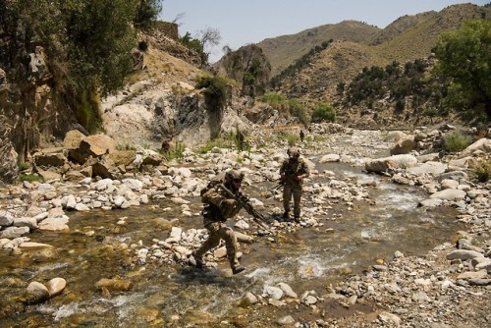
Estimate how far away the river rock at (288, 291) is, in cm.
639.8
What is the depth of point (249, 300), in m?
6.047
